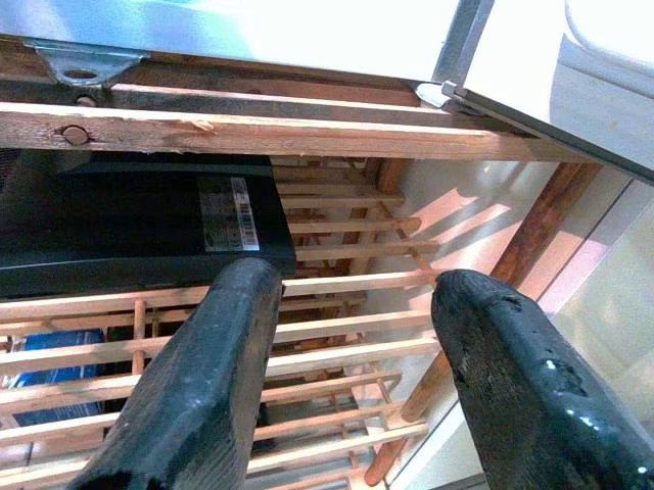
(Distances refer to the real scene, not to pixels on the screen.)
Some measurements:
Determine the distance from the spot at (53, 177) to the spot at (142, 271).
0.110 metres.
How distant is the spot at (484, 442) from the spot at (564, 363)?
0.026 metres.
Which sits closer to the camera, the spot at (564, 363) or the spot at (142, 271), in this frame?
The spot at (564, 363).
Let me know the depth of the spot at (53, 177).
0.317 metres.
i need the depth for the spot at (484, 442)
0.078 metres.
